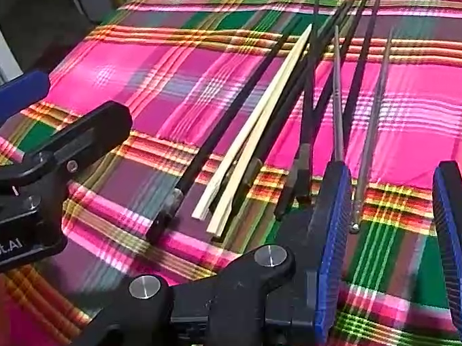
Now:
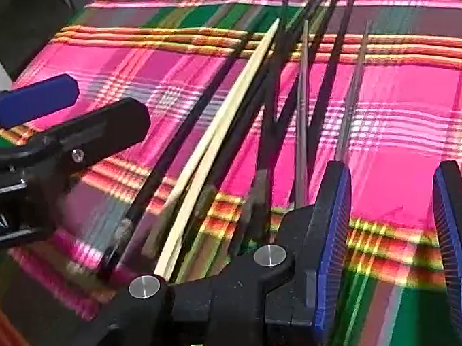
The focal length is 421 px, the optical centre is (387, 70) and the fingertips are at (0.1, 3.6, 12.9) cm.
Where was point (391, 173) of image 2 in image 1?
[415, 148]
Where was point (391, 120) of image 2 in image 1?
[414, 107]
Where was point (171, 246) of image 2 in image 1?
[222, 209]
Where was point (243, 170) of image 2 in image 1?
[287, 145]
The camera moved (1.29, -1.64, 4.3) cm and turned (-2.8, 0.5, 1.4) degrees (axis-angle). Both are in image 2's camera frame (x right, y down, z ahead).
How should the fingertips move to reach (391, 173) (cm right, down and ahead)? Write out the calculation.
Match in image 1: (415, 148)
Lens distortion: small
With the camera's turn undone = (415, 148) rotated by (2.8, -0.5, -1.4) degrees = (413, 126)
Disparity in y = 126 − 173 = -47 px
Pixels from centre = 126 − 70 = 56 px
Depth = (focal length × move down − pixels from centre × move ahead) ÷ disparity = (421 × (-1.64) − 56 × 4.3) ÷ (-47) = (-690.44 − 240.8) ÷ (-47) = -931.24 ÷ (-47) = 19.8 cm
Right of the camera = (x − centre x) × depth ÷ focal length = (391 − 387) × 19.8 ÷ 421 = 0.2 cm
Down from the camera = (y − centre y) × depth ÷ focal length = (173 − 70) × 19.8 ÷ 421 = 4.8 cm
Offset = (right, down, depth) − fingertips = (0.2, 4.8, 19.8) − (0.1, 3.6, 12.9) = (0.1, 1.2, 6.9) cm
Would the fingertips close on that exact spot? no
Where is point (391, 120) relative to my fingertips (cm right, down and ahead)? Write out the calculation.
Match in image 1: (414, 107)
Lens distortion: small
With the camera's turn undone = (414, 107) rotated by (2.8, -0.5, -1.4) degrees = (411, 86)
Disparity in y = 86 − 120 = -34 px
Pixels from centre = 86 − 70 = 16 px
Depth = (focal length × move down − pixels from centre × move ahead) ÷ disparity = (421 × (-1.64) − 16 × 4.3) ÷ (-34) = (-690.44 − 68.8) ÷ (-34) = -759.24 ÷ (-34) = 22.3 cm
Right of the camera = (x − centre x) × depth ÷ focal length = (391 − 387) × 22.3 ÷ 421 = 0.2 cm
Down from the camera = (y − centre y) × depth ÷ focal length = (120 − 70) × 22.3 ÷ 421 = 2.6 cm
Offset = (right, down, depth) − fingertips = (0.2, 2.6, 22.3) − (0.1, 3.6, 12.9) = (0.1, -1.0, 9.4) cm
Would the fingertips close on that exact spot? no
